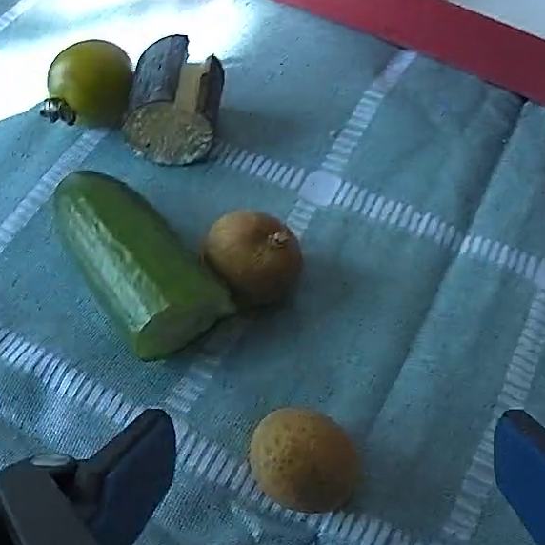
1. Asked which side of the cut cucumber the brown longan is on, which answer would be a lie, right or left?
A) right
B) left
B)
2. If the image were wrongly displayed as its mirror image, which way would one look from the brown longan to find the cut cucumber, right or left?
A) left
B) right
B)
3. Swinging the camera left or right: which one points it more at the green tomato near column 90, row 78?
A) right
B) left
B)
